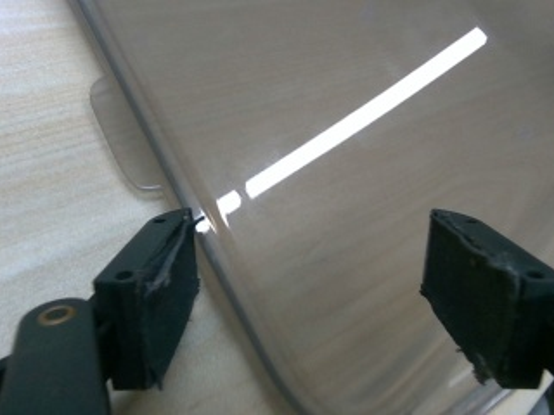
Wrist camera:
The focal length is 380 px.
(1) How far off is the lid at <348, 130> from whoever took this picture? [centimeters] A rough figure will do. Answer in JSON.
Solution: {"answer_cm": 16}
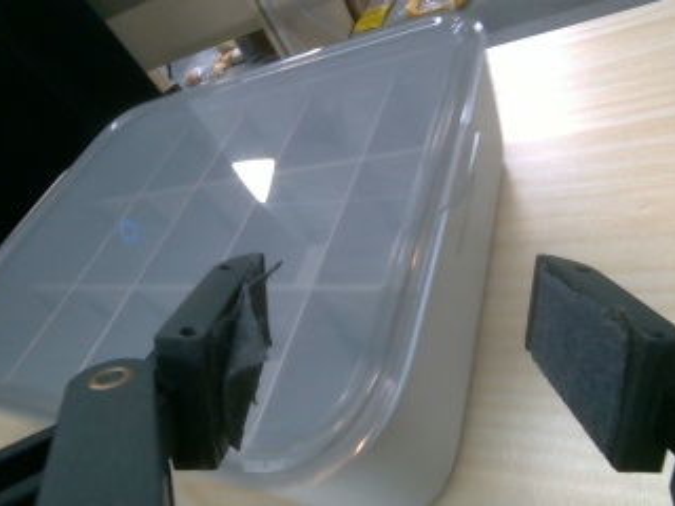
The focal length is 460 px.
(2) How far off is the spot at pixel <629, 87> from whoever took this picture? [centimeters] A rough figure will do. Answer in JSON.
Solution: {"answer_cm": 26}
